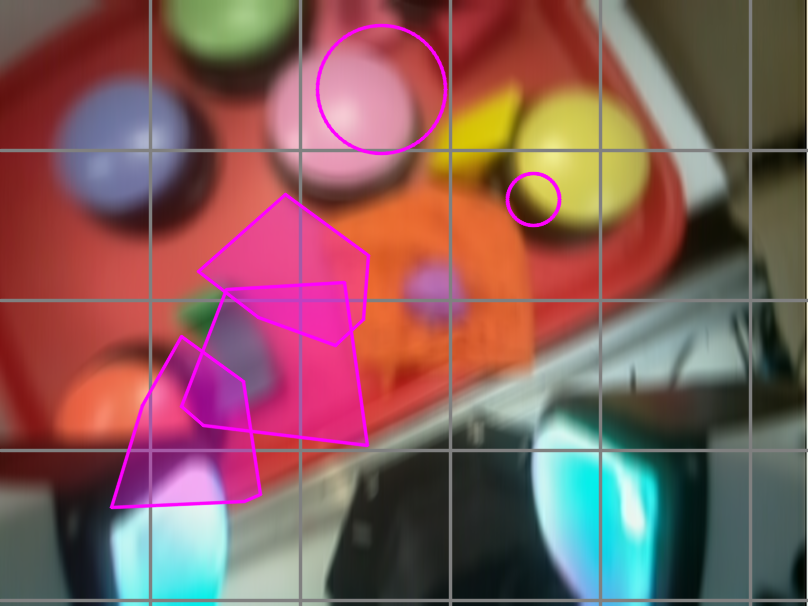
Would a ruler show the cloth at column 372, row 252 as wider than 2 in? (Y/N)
Y.
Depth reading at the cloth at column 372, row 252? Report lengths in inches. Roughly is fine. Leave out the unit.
8
